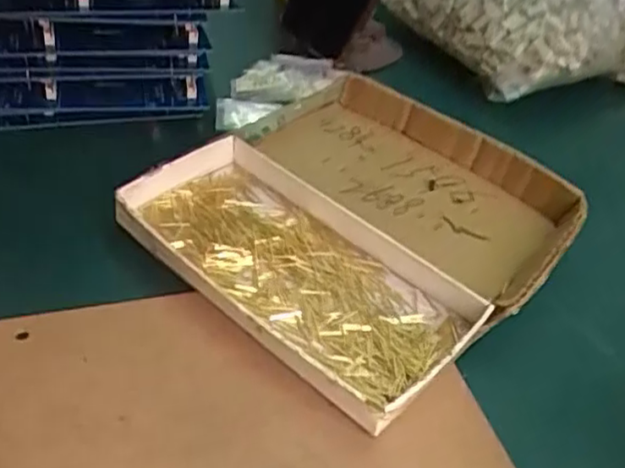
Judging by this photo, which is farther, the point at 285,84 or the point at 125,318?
the point at 285,84

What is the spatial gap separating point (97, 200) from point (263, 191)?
153 mm

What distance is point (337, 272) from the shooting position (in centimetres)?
36.2

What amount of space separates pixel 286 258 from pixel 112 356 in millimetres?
105

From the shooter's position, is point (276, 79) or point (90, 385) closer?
point (90, 385)

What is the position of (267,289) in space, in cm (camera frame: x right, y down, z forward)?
(-2.4, 2.9, 34.7)

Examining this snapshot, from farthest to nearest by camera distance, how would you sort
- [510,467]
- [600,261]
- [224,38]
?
[224,38] → [600,261] → [510,467]

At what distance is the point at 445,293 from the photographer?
0.35m

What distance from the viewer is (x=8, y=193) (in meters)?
0.48

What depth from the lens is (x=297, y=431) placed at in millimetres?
291

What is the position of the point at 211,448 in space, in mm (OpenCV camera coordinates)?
(-43, 92, 281)

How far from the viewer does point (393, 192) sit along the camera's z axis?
0.41m

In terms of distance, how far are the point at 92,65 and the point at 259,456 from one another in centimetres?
29.8

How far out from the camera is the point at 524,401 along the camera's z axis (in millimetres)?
328

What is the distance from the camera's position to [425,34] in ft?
1.78

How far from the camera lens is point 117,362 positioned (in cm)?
30.6

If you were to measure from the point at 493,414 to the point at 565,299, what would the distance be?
9.6cm

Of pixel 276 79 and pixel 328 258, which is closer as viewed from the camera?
pixel 328 258

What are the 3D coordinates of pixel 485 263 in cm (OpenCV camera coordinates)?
(9.5, 1.7, 37.2)

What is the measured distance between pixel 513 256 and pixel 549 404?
0.284 feet

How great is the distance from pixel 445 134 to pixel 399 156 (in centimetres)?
3.4

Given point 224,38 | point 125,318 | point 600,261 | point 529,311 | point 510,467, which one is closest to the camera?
point 510,467

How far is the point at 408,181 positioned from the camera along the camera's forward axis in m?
0.42
